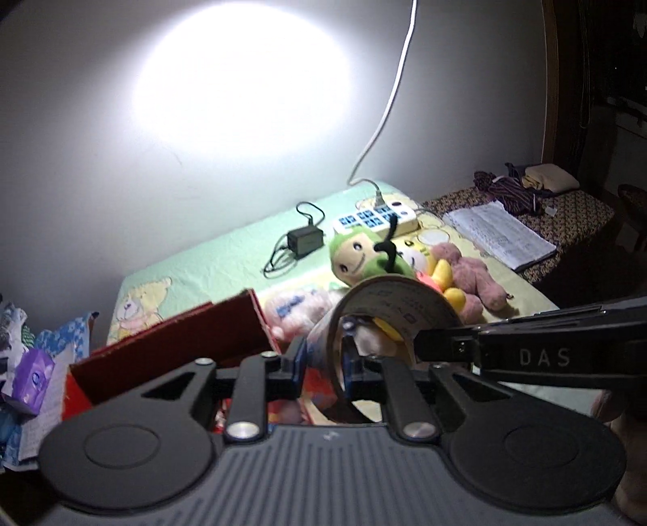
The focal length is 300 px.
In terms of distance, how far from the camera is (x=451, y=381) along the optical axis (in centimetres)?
8.0

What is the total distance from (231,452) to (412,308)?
0.443 feet

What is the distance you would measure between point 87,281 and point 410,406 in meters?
0.891

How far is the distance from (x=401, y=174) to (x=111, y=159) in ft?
2.638

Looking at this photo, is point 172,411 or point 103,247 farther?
point 103,247

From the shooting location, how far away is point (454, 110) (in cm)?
82.0

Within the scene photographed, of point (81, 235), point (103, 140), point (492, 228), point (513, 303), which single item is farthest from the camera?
point (492, 228)

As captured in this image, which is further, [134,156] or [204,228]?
[204,228]

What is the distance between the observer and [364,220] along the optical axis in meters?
0.620

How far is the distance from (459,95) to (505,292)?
72.3 centimetres

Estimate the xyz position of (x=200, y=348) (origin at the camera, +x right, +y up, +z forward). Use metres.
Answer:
(-0.172, -0.105, 0.356)

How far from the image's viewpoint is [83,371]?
282 mm

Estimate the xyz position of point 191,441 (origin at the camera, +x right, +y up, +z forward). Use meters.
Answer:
(-0.031, -0.038, 0.052)

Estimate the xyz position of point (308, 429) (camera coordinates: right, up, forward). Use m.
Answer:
(-0.005, -0.037, 0.061)

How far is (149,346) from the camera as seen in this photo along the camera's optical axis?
0.319 meters

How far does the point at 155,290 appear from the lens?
60.5 cm

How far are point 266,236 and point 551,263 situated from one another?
2.443 ft

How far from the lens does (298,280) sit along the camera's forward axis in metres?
0.558

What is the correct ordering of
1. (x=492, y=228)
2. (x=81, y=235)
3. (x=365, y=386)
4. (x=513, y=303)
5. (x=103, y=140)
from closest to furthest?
1. (x=365, y=386)
2. (x=513, y=303)
3. (x=103, y=140)
4. (x=81, y=235)
5. (x=492, y=228)

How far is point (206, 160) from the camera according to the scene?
62.9 centimetres

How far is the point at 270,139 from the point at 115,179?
39.1cm

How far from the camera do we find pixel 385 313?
179 millimetres

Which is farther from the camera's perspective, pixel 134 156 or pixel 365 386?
pixel 134 156
